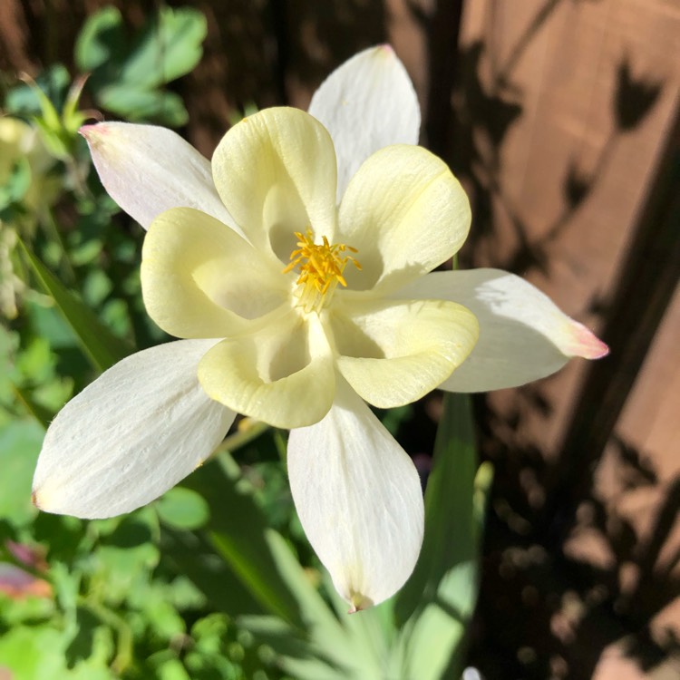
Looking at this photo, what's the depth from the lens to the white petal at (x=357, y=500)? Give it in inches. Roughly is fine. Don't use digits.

Five inches

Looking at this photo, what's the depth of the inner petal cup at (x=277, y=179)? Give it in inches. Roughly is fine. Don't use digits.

Six inches

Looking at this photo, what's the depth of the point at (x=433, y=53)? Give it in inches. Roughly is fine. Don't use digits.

Eight inches

